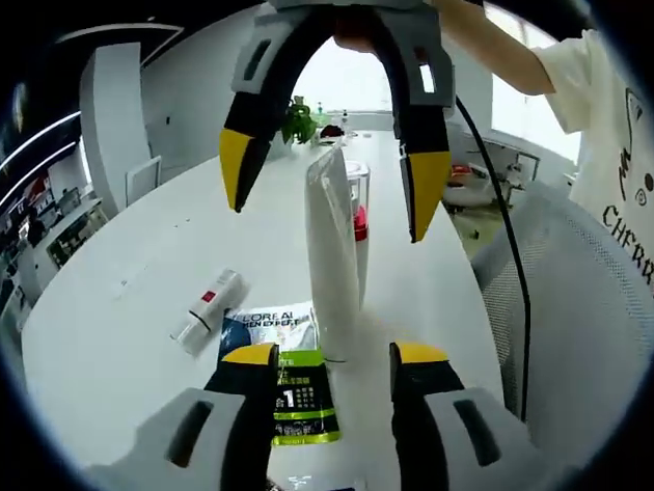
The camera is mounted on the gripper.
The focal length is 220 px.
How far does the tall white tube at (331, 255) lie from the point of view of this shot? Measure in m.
0.100 m.
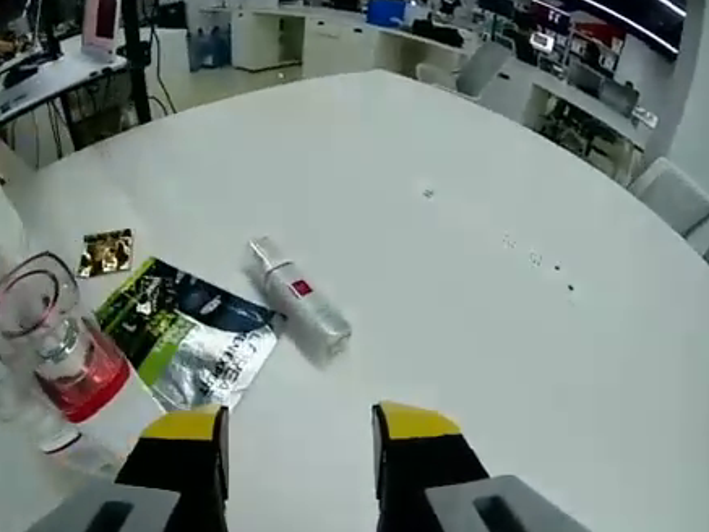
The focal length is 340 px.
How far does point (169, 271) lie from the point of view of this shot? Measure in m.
0.292 m.
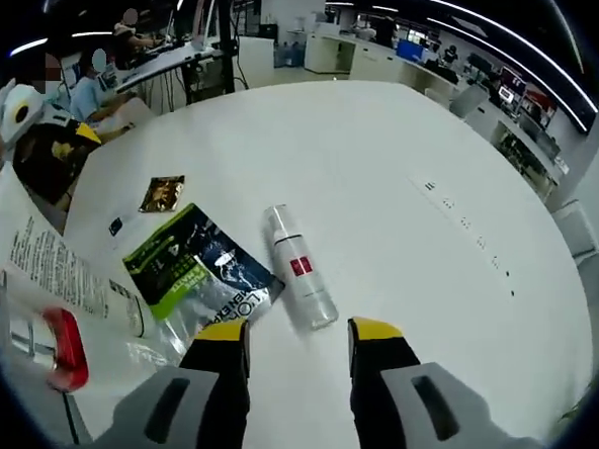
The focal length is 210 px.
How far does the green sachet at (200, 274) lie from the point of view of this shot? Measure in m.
0.189 m.
